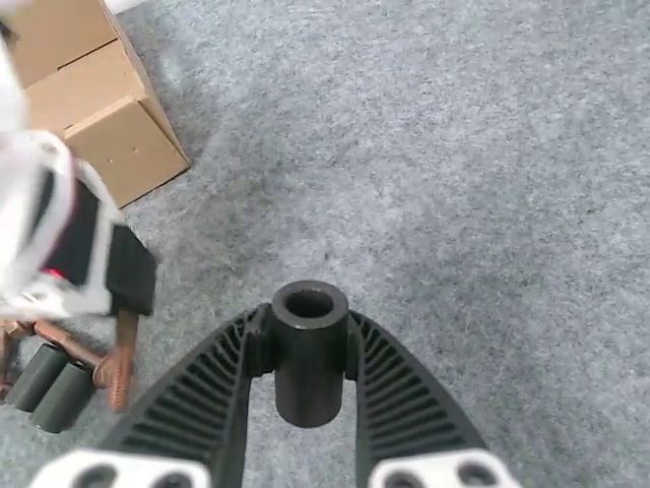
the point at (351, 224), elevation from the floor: 0.0 cm.
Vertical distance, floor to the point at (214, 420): 15.2 cm.
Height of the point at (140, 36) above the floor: 0.0 cm.
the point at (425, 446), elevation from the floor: 14.4 cm.
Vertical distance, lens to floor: 23.5 cm.
